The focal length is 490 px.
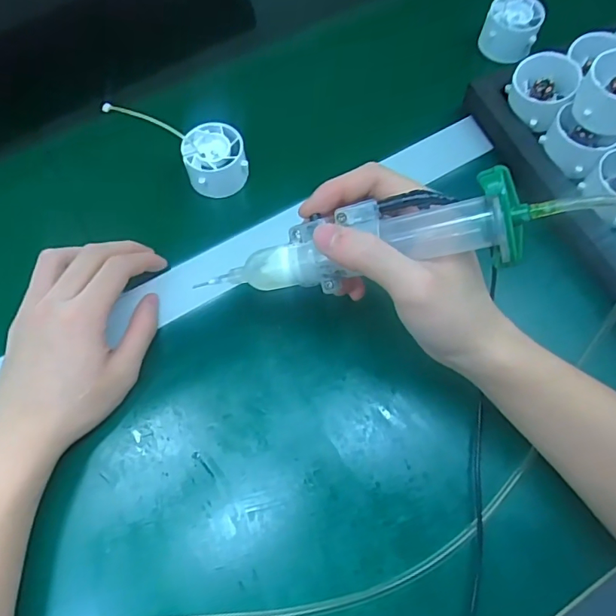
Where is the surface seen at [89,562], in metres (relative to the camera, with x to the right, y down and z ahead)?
(-0.137, 0.160, 0.307)

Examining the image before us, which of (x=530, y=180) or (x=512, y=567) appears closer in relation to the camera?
(x=512, y=567)

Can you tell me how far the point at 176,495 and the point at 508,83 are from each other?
41.2cm

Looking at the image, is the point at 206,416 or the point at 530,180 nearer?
the point at 206,416

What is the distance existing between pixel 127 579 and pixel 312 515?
0.402 ft

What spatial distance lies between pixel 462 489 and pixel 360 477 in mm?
68

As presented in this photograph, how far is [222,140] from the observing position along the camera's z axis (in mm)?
400

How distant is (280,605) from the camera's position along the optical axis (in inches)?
12.01

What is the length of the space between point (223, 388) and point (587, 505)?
0.252 m

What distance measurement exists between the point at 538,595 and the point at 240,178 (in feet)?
1.217

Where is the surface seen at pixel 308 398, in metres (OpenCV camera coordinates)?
(0.000, 0.066, 0.354)

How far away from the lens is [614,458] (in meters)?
0.290

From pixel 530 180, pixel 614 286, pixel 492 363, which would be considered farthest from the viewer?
pixel 530 180

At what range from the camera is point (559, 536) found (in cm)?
31.7

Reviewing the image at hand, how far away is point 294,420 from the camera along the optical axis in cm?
34.9

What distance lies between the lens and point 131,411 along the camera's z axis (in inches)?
13.30

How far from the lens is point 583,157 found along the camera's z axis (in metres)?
0.380

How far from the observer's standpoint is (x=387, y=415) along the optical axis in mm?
346

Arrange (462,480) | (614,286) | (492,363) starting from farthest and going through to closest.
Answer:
1. (614,286)
2. (462,480)
3. (492,363)

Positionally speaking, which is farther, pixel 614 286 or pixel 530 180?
pixel 530 180

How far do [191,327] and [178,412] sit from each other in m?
0.062

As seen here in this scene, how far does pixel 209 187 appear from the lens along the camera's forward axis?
0.400 m

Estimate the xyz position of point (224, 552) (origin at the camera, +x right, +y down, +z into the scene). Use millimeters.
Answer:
(-54, 158, 315)
